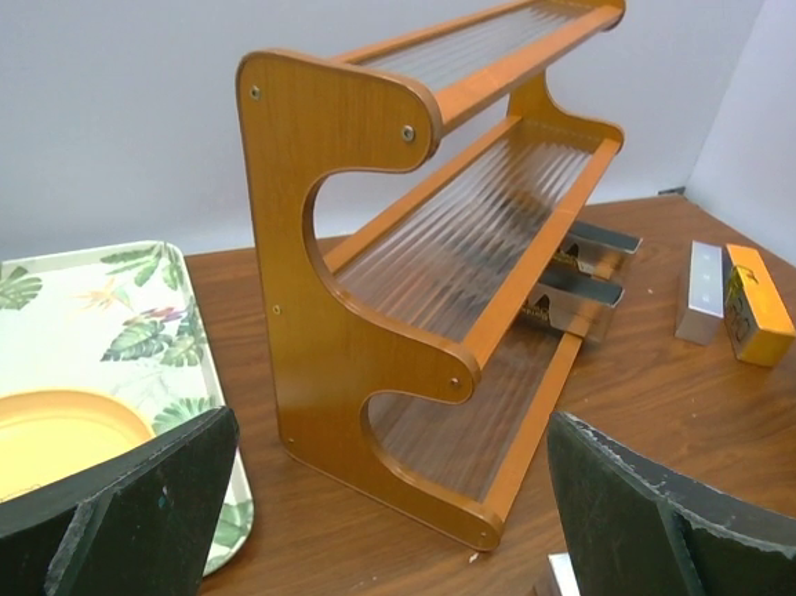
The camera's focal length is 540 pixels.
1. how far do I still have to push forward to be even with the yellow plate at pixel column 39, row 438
0.141 meters.
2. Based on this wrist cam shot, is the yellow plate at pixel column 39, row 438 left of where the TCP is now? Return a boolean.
True
